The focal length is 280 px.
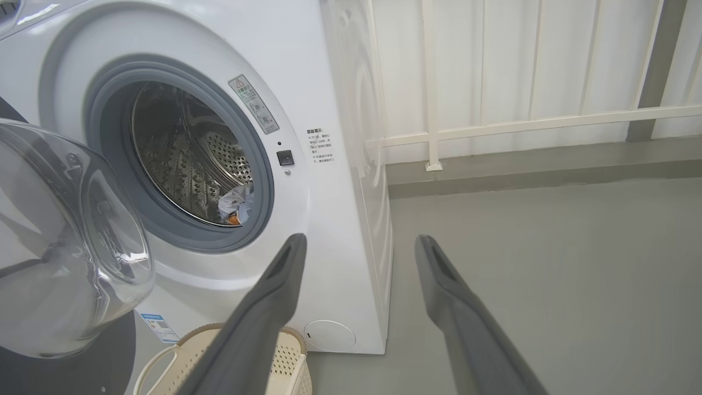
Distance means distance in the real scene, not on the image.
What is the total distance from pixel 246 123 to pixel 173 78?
0.11 metres

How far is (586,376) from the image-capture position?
17.54 inches

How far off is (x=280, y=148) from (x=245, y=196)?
24.2 cm

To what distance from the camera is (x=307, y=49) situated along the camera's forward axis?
306mm

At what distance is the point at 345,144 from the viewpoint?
35.3cm

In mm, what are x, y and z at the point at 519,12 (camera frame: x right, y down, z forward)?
(570, -629, 898)

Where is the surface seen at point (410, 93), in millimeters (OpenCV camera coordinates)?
(228, -403, 1057)

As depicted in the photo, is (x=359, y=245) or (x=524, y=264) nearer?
(x=359, y=245)

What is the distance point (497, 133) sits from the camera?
1.08 meters

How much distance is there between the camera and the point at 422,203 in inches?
42.75

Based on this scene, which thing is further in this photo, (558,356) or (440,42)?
(440,42)

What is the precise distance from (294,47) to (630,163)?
1.32 meters

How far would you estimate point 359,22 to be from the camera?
1.538 ft

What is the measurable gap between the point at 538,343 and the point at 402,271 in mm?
340

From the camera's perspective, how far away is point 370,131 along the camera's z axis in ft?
1.73

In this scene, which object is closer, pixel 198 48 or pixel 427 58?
pixel 198 48

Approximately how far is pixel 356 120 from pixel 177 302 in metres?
0.53

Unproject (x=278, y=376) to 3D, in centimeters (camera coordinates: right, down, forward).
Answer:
(-14.4, 35.5, 53.6)

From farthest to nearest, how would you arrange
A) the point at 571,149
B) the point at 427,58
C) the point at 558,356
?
the point at 571,149, the point at 427,58, the point at 558,356

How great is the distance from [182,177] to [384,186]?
48.1 centimetres

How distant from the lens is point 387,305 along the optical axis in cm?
60.5

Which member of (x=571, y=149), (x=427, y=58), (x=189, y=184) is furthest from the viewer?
(x=571, y=149)

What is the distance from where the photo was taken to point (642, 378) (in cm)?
42.1
